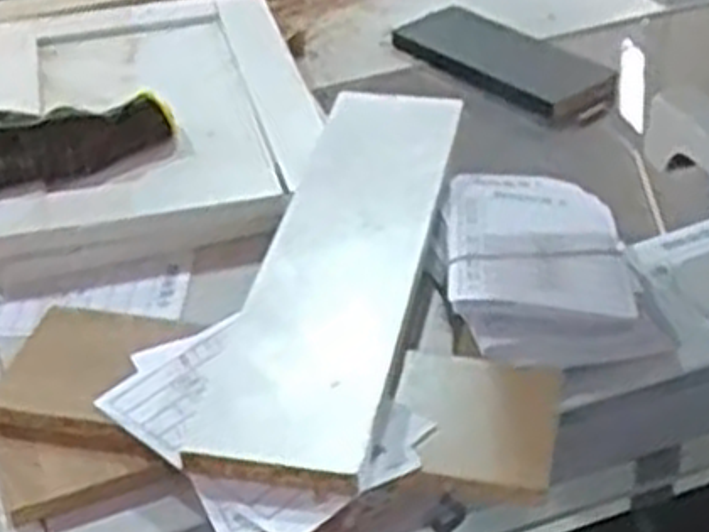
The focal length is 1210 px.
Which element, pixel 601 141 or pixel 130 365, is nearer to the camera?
pixel 130 365

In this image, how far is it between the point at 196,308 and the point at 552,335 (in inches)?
8.63

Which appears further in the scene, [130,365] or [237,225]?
[237,225]

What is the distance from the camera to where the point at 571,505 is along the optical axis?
70.1 cm

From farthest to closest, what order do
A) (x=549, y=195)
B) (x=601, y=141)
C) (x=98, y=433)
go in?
(x=601, y=141) → (x=549, y=195) → (x=98, y=433)

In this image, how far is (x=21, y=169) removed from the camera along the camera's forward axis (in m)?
0.822

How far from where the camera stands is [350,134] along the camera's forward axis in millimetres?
827

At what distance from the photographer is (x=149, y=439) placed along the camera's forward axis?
0.624 metres

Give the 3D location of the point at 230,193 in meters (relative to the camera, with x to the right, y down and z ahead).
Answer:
(-0.082, -0.048, 0.806)

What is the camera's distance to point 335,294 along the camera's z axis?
69.7cm

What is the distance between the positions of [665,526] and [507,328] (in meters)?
0.172

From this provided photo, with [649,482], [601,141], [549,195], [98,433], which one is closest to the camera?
[98,433]

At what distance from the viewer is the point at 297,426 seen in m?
0.605

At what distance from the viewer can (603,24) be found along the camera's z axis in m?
1.093

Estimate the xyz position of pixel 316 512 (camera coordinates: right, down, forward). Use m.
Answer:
(-0.018, 0.118, 0.576)

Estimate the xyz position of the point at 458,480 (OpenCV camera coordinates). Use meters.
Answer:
(0.051, 0.106, 0.596)

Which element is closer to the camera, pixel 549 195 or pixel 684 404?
pixel 684 404

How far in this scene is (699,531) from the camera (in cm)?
73.3

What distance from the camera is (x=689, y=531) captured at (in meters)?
0.735

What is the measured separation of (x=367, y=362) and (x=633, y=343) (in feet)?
0.520

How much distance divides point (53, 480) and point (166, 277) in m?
0.195

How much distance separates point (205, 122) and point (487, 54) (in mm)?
257

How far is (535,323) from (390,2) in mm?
518
